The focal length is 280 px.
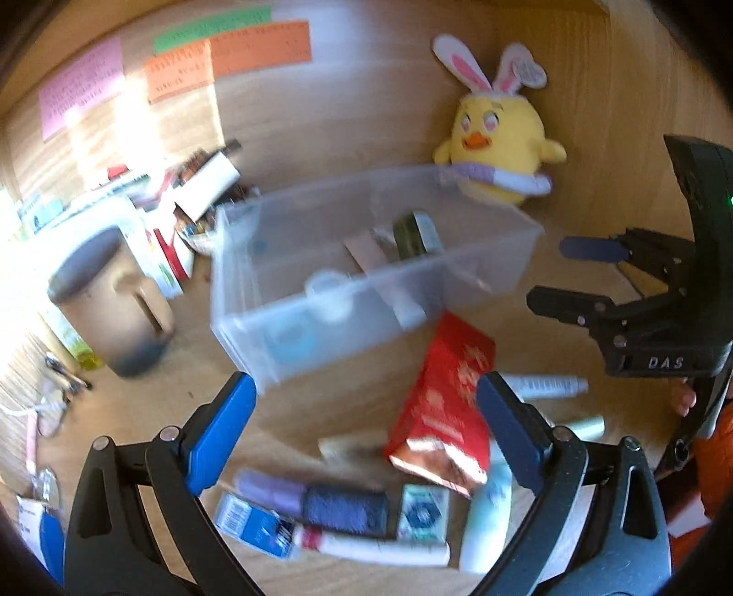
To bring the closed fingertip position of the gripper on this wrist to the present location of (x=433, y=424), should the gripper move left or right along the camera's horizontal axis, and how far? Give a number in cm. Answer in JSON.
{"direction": "right", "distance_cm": 3.5}

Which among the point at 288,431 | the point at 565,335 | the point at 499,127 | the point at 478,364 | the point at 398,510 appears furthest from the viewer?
the point at 499,127

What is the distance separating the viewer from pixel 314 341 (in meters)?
0.178

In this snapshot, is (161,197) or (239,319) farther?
(161,197)

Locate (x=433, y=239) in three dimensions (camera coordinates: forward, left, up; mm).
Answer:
(240, -59, 51)

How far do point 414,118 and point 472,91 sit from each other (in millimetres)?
109

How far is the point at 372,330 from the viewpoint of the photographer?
0.651 ft

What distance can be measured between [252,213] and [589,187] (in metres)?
0.440

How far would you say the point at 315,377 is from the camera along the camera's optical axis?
20.0 cm

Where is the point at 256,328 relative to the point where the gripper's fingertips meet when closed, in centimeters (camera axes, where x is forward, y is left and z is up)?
(1.5, 6.0, 1.7)

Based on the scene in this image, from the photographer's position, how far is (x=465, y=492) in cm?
11.7

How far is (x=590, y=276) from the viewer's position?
269 mm

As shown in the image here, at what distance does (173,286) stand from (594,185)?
0.559 m

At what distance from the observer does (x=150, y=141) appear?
23.2 centimetres

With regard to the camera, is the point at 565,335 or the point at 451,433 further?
the point at 565,335

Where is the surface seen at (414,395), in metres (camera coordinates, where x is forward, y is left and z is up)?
(0.153, -0.028, -0.057)

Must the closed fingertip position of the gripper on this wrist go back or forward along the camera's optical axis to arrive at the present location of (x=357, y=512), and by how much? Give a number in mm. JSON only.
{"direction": "back", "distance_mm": 21}

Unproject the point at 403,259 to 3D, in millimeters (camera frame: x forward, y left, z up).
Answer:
(254, -35, 34)

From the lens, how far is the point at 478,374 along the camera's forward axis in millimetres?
183

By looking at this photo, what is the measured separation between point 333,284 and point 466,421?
146mm

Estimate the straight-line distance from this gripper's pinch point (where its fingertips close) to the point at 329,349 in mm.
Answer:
68

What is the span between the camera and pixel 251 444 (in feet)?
0.527

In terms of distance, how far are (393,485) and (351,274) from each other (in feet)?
0.641

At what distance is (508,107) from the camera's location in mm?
274

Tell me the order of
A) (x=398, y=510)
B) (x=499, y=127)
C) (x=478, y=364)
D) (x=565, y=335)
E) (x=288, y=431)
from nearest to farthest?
(x=398, y=510)
(x=288, y=431)
(x=478, y=364)
(x=565, y=335)
(x=499, y=127)

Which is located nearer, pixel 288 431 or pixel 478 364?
pixel 288 431

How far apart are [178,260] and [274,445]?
0.218 meters
